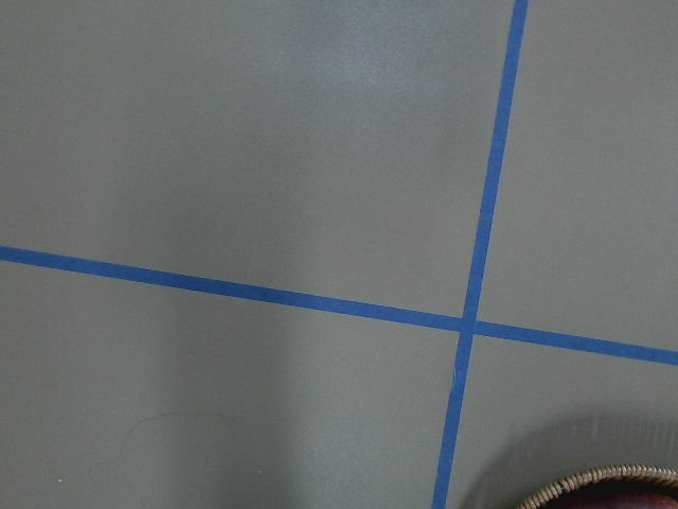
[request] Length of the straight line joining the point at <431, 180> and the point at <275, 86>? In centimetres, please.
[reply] 12.9 centimetres.
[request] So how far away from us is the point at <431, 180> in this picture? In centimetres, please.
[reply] 34.9 centimetres.
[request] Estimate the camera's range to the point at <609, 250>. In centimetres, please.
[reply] 35.2 centimetres.
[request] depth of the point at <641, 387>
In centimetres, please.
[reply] 35.3 centimetres.
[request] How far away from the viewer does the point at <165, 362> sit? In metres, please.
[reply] 0.344 metres.
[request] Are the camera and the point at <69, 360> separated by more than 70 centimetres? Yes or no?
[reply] No.
